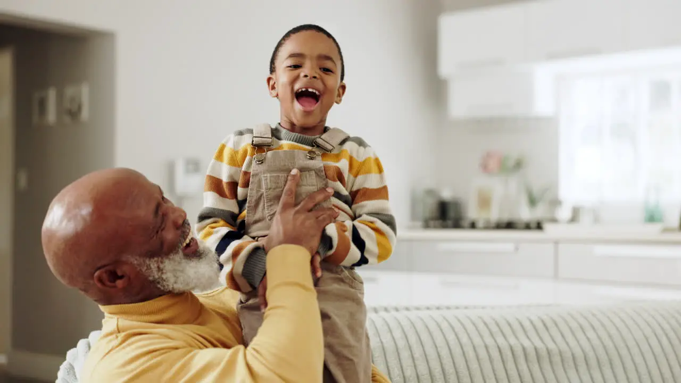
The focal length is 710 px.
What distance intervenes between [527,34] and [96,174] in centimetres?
369

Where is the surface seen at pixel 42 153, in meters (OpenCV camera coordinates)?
(-1.80, -0.23, 4.29)

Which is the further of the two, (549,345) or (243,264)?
(549,345)

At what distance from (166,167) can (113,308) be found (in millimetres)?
2710

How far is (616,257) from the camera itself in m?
3.58

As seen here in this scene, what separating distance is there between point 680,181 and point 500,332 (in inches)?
125

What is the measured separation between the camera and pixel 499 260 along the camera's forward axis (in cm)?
396

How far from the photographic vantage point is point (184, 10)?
3.74m

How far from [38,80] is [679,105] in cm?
385

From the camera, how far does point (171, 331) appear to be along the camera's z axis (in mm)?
982

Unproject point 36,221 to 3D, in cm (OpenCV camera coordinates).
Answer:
(-187, 18, 436)

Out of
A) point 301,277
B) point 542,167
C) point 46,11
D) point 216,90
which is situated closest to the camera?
point 301,277

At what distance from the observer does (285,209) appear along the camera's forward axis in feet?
3.30

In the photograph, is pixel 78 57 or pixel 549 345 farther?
pixel 78 57

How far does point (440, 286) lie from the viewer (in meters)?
4.13

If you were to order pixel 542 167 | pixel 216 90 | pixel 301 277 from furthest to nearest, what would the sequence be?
pixel 542 167, pixel 216 90, pixel 301 277

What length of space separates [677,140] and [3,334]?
15.3 ft

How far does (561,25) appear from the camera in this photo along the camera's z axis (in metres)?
4.13

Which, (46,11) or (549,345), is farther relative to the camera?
(46,11)

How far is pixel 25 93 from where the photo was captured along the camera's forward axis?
4.46m

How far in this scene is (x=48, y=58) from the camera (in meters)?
4.11

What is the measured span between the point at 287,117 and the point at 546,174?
150 inches

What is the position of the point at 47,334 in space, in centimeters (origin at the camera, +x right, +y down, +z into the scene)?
(-178, 86, 430)
